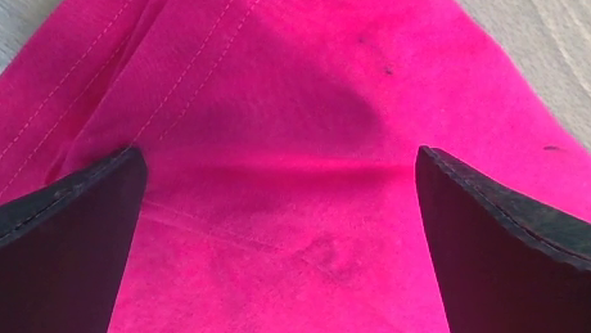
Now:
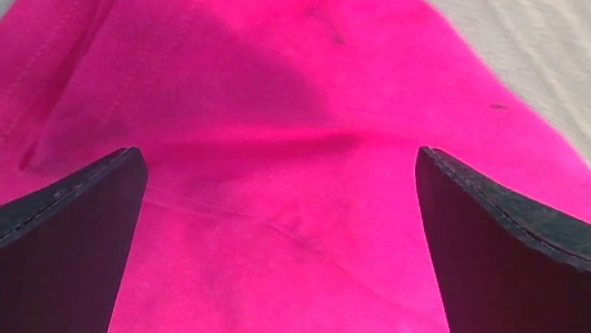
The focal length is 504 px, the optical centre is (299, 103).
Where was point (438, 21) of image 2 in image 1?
[493, 52]
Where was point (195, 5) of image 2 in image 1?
[239, 25]
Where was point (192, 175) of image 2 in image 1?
[223, 202]
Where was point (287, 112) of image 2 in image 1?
[327, 141]
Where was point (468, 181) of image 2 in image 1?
on the gripper
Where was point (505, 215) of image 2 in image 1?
on the gripper
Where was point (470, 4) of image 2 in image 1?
[528, 36]
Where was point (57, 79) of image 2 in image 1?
[90, 96]
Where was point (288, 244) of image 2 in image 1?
[318, 278]
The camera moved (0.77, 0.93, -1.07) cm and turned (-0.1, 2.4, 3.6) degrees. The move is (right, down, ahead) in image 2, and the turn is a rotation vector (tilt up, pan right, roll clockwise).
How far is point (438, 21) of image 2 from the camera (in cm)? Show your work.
In image 1: (493, 52)
Lens distortion: small
Corrected for the turn = (493, 52) rotated by (0.1, -2.4, -3.6) degrees = (466, 41)
Parallax in x = 466 − 438 = 28 px
Pixels from centre = 466 − 299 = 167 px
Depth = (focal length × move right − pixels from centre × move ahead) ÷ parallax = (504 × 0.77 − 167 × (-1.07)) ÷ 28 = (388.08 − (-178.69)) ÷ 28 = 566.77 ÷ 28 = 20.2 cm
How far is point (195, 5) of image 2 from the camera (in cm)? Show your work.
In image 1: (239, 25)
Lens distortion: small
Corrected for the turn = (239, 25) rotated by (0.1, -2.4, -3.6) degrees = (213, 28)
Parallax in y = 28 − 5 = 23 px
Pixels from centre = 28 − 103 = -75 px
Depth = (focal length × move down − pixels from centre × move ahead) ÷ parallax = (504 × 0.93 − (-75) × (-1.07)) ÷ 23 = (468.72 − 80.25) ÷ 23 = 388.47 ÷ 23 = 16.9 cm
